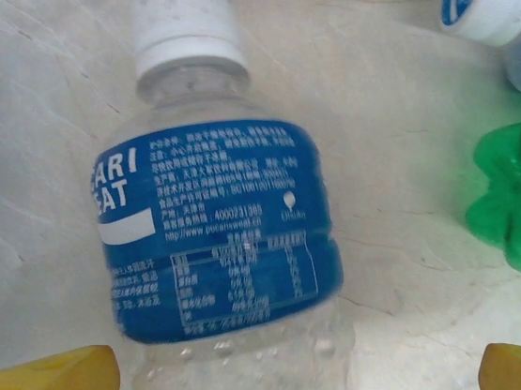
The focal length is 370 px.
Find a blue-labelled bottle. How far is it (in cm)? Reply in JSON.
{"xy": [222, 253], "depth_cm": 7.7}
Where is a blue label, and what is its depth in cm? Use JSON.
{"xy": [216, 225], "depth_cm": 7.6}
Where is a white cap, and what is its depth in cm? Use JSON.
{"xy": [493, 22], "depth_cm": 12.1}
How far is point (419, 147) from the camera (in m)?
0.15
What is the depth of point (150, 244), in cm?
7.6
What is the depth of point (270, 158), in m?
0.08
